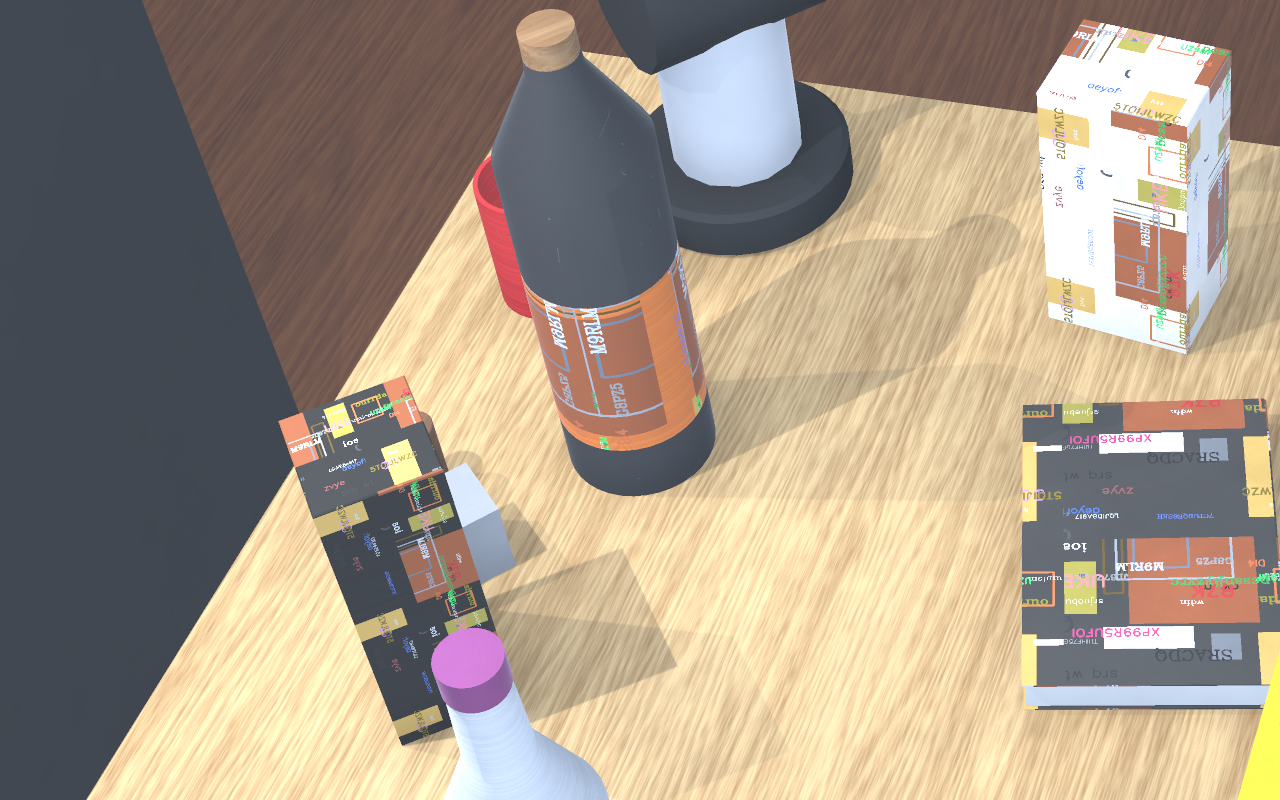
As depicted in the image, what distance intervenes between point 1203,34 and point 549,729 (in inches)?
58.66

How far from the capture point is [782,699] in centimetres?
131.9

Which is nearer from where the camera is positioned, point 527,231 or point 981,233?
point 527,231

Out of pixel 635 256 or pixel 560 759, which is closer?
pixel 560 759

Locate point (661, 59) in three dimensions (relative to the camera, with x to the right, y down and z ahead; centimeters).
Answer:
(1.3, -19.9, 144.2)

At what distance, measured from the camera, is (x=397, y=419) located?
1234mm

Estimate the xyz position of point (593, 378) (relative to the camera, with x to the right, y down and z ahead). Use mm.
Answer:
(-26, -12, 1364)

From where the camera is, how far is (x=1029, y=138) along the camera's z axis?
5.215ft

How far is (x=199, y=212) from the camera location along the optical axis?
201.0 cm

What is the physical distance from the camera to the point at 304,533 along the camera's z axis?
145.5cm

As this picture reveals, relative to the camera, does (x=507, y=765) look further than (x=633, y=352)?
No

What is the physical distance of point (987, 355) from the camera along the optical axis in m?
1.47

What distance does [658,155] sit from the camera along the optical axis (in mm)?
1296

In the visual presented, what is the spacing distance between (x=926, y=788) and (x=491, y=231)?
17.83 inches

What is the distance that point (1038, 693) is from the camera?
1.28 meters

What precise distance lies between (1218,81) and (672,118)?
0.35m

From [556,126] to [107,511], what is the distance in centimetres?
83.6
